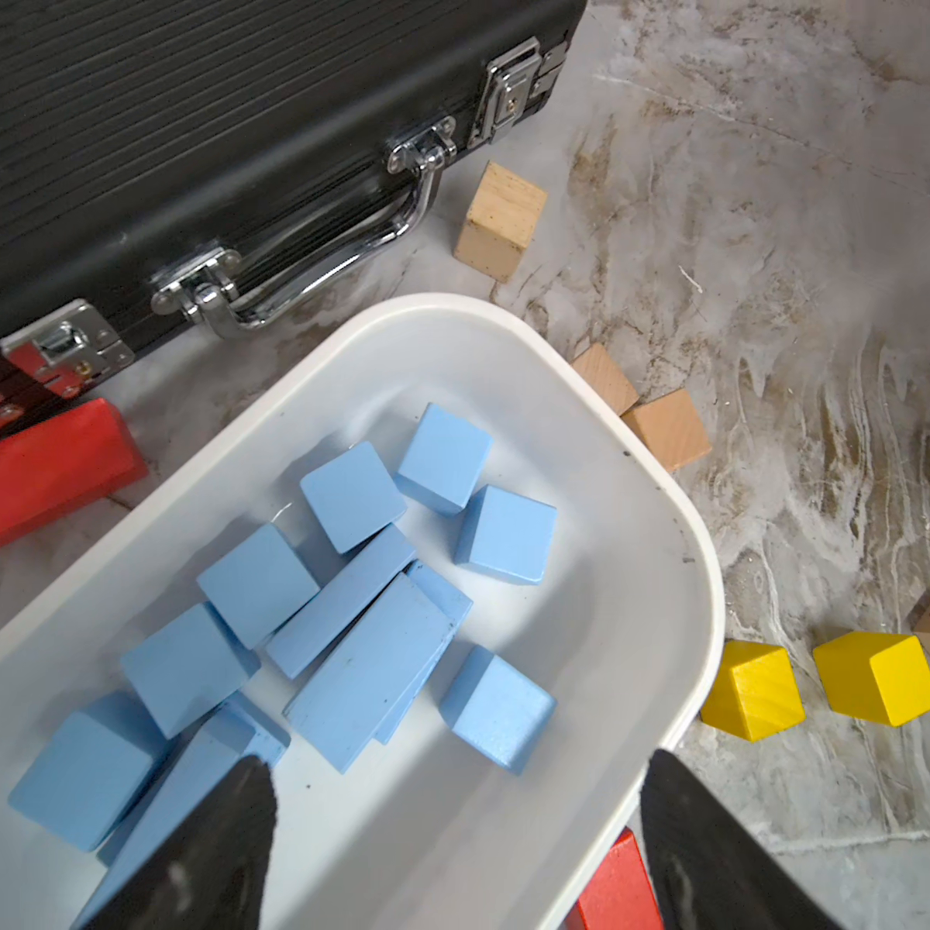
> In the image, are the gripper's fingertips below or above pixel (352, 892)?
Above.
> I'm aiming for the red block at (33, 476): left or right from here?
Left.
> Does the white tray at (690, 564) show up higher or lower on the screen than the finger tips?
Higher.
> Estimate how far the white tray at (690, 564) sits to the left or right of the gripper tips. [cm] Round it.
8 centimetres right.
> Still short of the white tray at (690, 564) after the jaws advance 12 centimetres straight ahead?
No.
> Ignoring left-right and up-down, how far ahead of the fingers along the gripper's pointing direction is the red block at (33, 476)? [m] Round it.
0.10 metres.
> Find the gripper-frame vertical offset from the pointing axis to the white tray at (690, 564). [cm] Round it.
2 centimetres down.
